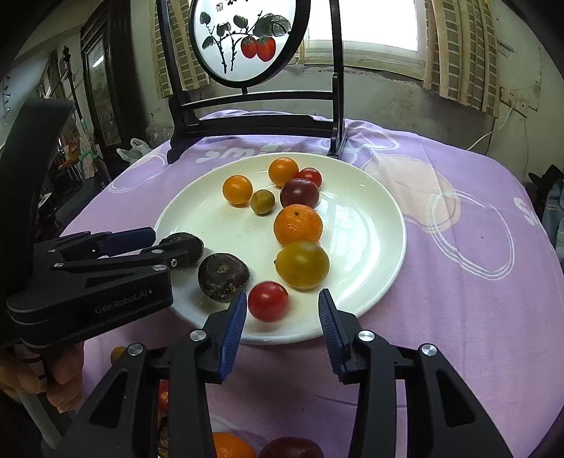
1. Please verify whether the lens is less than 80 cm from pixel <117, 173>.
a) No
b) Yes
a) No
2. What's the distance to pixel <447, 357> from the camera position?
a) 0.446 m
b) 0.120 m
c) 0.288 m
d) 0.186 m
b) 0.120 m
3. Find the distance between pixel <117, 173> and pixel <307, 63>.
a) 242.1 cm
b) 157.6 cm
b) 157.6 cm
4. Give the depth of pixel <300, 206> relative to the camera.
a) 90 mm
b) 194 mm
b) 194 mm
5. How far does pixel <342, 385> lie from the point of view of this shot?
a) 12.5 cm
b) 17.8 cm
a) 12.5 cm
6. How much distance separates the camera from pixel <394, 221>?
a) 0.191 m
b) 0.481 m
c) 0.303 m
a) 0.191 m
